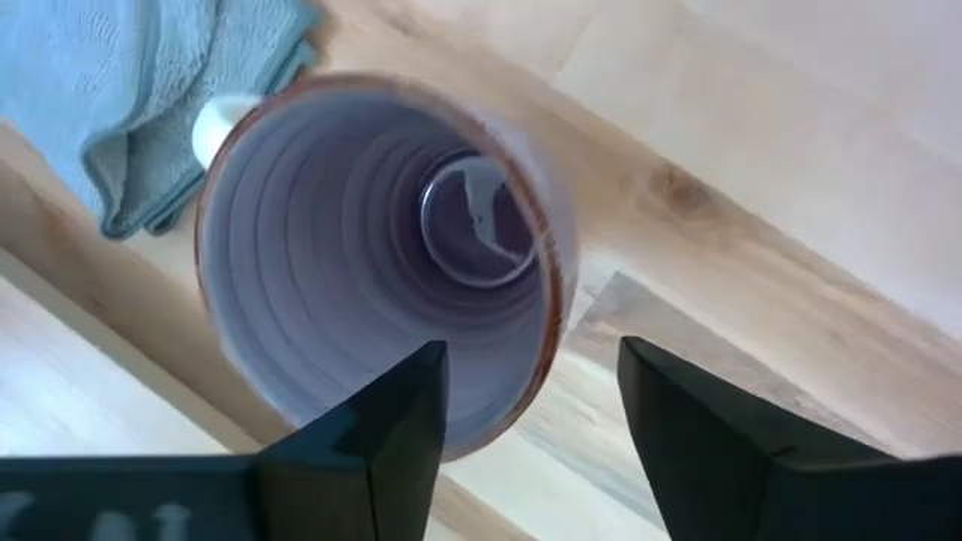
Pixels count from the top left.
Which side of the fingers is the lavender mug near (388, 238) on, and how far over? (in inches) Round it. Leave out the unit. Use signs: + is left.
2
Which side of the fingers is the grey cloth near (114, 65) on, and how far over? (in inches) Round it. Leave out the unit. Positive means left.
6
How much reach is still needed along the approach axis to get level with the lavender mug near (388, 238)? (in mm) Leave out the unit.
69
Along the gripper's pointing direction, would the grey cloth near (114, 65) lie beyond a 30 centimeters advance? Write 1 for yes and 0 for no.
0
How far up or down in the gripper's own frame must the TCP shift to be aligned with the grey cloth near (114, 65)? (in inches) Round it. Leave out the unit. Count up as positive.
3
